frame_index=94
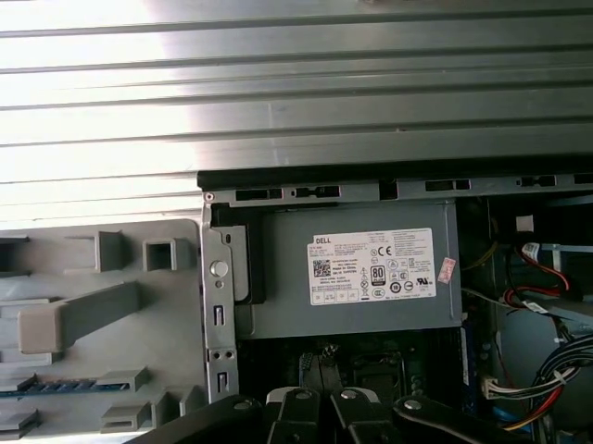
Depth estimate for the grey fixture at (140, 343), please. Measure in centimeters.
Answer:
36.8
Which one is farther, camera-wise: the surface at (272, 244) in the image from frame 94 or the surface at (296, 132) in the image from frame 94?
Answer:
surface at (296, 132) in the image from frame 94
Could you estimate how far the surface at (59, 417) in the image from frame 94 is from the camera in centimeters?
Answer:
36.4
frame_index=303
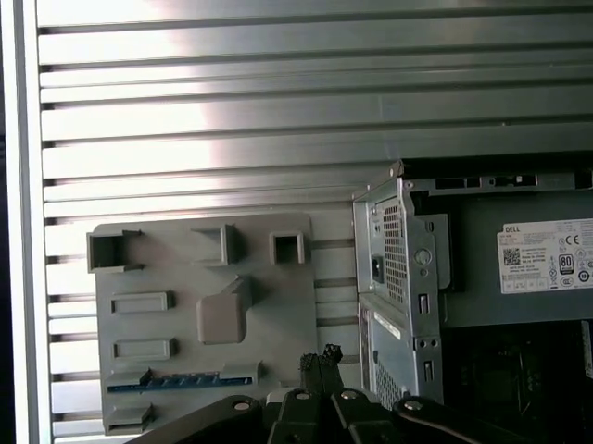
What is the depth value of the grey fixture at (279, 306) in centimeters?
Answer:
36.9
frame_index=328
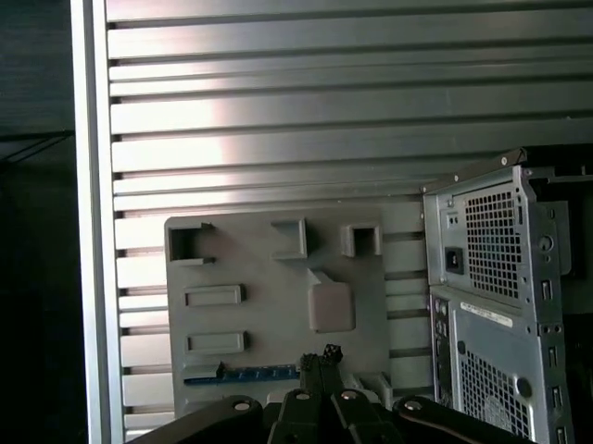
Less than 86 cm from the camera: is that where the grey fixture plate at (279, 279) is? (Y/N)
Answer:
Y.
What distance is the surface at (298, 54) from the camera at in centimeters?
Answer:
38.2
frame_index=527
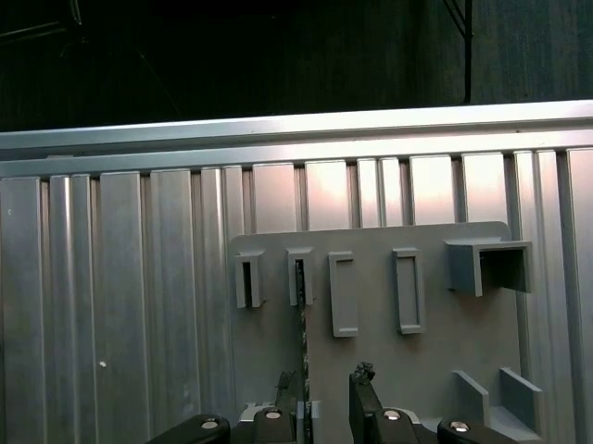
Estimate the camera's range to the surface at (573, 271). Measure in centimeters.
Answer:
27.4
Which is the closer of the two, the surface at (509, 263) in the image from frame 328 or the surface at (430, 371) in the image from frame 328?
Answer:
surface at (509, 263) in the image from frame 328
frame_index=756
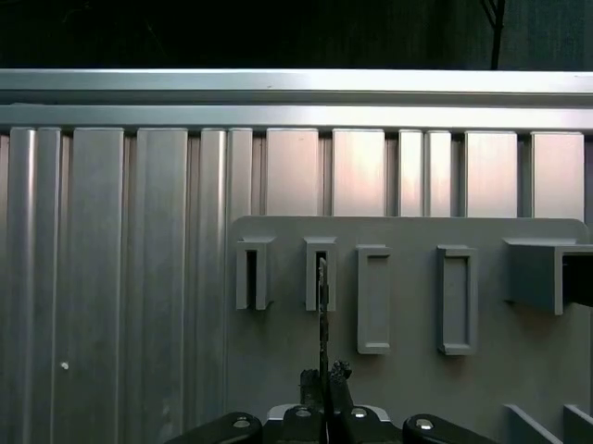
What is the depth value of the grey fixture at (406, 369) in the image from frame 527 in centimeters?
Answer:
26.7
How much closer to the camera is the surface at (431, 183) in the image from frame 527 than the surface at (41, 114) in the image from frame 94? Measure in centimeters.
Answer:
10.4
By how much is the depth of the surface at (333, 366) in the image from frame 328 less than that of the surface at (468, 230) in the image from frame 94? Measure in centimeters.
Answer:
22.7
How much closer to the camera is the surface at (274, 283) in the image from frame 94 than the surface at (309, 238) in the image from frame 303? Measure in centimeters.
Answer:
15.1
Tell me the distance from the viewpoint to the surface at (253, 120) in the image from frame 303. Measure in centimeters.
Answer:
38.0
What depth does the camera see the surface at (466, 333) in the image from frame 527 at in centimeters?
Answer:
26.7
